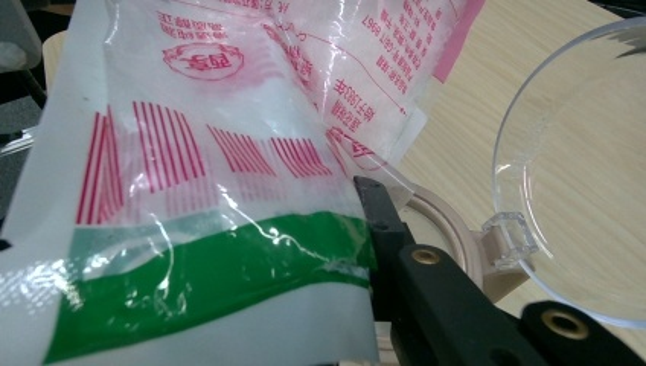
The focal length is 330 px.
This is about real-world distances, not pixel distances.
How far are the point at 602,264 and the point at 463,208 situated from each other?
0.309 ft

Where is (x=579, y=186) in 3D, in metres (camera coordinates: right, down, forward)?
(0.201, 0.002, 0.255)

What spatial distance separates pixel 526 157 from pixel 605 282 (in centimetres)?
16.1

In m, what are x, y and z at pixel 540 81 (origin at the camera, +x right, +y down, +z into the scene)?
(0.073, -0.034, 0.109)

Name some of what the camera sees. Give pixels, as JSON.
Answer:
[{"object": "film", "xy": [214, 281]}]

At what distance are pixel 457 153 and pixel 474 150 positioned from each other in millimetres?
15

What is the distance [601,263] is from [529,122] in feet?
0.564

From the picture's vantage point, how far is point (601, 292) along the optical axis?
0.697 feet

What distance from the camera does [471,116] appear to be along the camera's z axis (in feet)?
0.984

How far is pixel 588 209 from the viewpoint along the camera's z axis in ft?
0.801

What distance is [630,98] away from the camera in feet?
1.000

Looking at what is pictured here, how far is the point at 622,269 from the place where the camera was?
220 millimetres

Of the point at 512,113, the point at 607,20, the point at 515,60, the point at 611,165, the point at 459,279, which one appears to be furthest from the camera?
the point at 607,20

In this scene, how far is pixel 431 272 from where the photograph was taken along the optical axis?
6.7 cm

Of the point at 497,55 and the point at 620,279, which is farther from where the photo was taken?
the point at 497,55

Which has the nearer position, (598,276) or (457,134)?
(598,276)

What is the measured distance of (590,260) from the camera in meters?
0.224

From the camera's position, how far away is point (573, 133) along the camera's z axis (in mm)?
284
